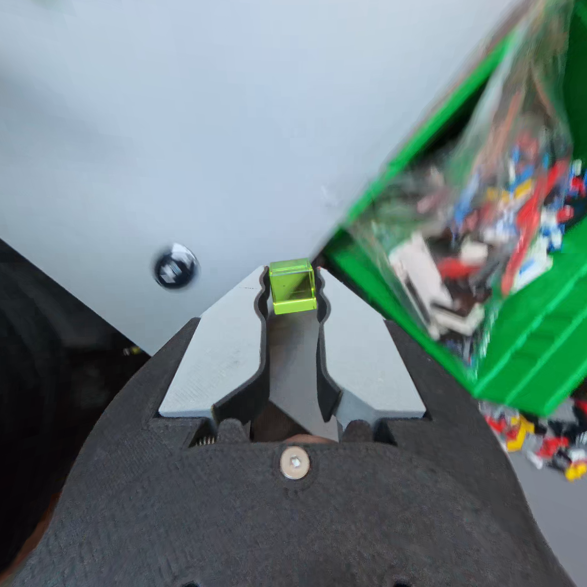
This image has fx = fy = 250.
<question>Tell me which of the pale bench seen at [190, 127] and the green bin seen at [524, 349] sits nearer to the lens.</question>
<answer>I'd say the pale bench.</answer>
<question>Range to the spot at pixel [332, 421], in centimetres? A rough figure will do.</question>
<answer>The spot at pixel [332, 421] sits about 28 centimetres away.</answer>
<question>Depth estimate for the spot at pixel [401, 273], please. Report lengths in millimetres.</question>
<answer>Looks like 200 millimetres.</answer>
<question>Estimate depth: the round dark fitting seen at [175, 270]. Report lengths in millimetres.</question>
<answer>About 191 millimetres from the camera.</answer>
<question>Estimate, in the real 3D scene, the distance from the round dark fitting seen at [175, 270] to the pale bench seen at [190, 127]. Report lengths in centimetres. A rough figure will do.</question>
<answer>I'd say 11 centimetres.</answer>
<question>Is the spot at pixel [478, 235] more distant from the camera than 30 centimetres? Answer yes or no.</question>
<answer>No</answer>
